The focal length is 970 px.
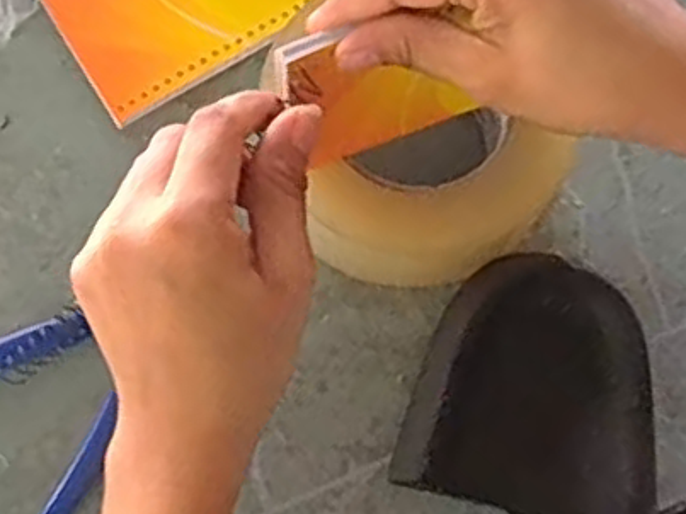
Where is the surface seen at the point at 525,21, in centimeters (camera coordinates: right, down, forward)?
(5.3, -6.9, 28.9)

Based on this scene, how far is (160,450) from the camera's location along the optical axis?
0.291 meters

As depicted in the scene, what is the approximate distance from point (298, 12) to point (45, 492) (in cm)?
24.3

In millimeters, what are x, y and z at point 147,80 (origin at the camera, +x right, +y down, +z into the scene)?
(-91, -82, 442)

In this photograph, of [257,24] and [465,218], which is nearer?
[465,218]

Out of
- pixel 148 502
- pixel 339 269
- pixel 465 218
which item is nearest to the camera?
pixel 148 502

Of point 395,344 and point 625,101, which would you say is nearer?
point 625,101

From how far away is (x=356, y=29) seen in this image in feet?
1.046

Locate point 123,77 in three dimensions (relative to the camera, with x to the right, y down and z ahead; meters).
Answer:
(-0.103, -0.084, 0.442)

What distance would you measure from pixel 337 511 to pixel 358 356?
0.066 m

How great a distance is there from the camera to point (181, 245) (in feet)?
0.906

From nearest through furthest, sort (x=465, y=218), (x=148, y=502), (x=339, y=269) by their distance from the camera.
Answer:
(x=148, y=502) < (x=465, y=218) < (x=339, y=269)

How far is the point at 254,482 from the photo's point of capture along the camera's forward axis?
40.9 centimetres

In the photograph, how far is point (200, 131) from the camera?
0.293 metres

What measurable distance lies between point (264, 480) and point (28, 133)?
0.645 ft

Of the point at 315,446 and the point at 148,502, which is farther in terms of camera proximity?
the point at 315,446

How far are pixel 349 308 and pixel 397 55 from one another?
0.145 m

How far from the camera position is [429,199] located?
392mm

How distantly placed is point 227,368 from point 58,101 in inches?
8.75

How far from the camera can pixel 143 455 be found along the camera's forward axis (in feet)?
0.966

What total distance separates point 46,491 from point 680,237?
30.0cm

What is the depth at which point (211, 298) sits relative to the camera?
0.282 m

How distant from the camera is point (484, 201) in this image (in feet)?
1.292
